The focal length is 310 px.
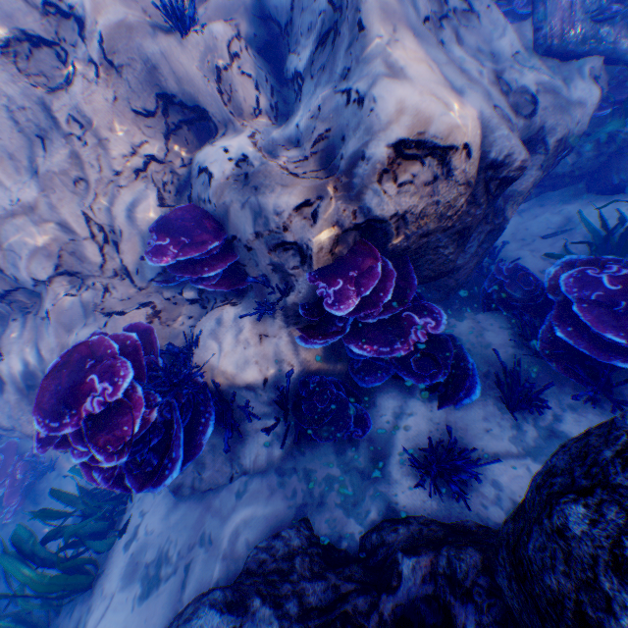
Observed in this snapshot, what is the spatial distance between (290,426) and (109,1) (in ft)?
17.0

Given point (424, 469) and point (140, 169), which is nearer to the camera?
point (424, 469)

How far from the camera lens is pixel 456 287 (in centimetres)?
465

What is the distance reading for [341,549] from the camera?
2.59m

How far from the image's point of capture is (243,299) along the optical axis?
3.88 meters

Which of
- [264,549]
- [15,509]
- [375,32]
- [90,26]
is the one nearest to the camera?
[264,549]

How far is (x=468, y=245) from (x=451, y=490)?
2883mm

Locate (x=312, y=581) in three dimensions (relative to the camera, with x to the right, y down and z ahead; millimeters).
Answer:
(-11, 2011, 2361)

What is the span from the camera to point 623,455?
1.51 meters

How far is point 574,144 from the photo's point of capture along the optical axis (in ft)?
14.1

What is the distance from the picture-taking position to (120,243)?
4082 millimetres

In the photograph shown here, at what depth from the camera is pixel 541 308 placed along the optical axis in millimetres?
4035

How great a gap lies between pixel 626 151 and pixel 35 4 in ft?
26.8

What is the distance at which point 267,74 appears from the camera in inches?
173

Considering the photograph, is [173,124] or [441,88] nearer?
[441,88]

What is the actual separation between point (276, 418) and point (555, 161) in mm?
5097

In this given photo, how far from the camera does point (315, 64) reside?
372cm

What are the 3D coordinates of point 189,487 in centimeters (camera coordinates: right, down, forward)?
(-147, 206, 373)

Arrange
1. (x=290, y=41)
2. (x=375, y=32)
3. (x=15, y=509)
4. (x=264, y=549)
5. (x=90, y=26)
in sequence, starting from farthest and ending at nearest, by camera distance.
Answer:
(x=15, y=509) > (x=290, y=41) > (x=90, y=26) > (x=375, y=32) > (x=264, y=549)

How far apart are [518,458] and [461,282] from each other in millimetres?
2473

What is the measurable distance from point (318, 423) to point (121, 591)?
2820 mm

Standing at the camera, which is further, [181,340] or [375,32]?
[181,340]

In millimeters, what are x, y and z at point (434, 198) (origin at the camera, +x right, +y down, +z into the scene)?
(1139, -1093, 2977)
